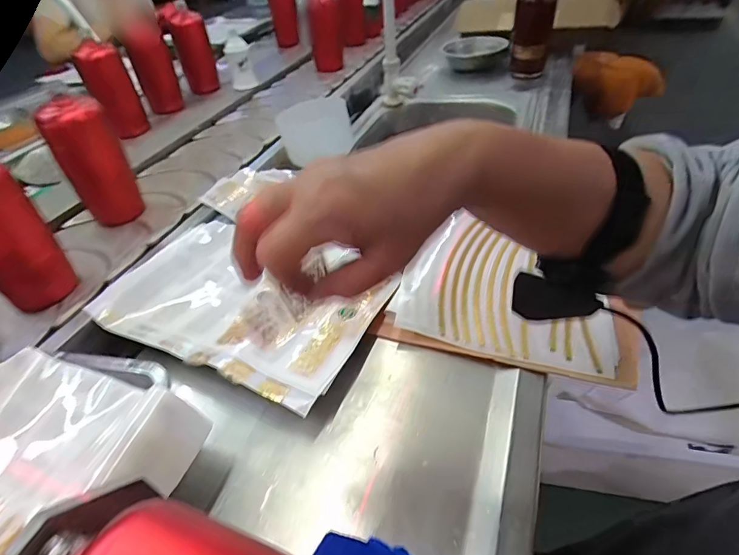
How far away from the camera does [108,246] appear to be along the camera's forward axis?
0.593m

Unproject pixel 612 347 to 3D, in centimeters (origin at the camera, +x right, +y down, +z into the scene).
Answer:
(21.2, 6.1, 36.8)

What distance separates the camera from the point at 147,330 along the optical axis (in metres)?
0.456

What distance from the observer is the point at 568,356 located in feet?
1.255

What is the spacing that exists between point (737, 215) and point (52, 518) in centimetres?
40.1

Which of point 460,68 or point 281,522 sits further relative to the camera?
point 460,68

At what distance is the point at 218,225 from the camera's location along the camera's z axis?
2.002 feet

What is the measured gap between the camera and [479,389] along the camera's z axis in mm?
386

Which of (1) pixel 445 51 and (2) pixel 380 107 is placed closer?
(2) pixel 380 107

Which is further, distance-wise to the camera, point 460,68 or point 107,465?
point 460,68

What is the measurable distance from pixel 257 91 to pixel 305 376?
2.877 ft

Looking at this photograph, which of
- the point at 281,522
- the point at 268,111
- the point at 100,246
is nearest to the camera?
the point at 281,522

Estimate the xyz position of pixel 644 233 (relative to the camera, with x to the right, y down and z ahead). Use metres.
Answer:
(0.171, -0.027, 0.264)

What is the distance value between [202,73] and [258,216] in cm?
103.0

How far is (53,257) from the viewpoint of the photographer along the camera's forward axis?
1.653ft

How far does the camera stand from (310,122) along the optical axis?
0.724 meters

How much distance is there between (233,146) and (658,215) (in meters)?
0.726

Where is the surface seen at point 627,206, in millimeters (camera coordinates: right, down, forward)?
(157, -43, 257)

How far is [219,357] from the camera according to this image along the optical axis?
1.354 ft

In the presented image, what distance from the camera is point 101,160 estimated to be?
0.587m

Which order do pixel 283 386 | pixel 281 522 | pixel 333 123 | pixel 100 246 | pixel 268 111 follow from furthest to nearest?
pixel 268 111 > pixel 333 123 > pixel 100 246 > pixel 283 386 > pixel 281 522

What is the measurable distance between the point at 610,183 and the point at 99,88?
959 millimetres

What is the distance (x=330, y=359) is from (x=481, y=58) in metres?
1.044
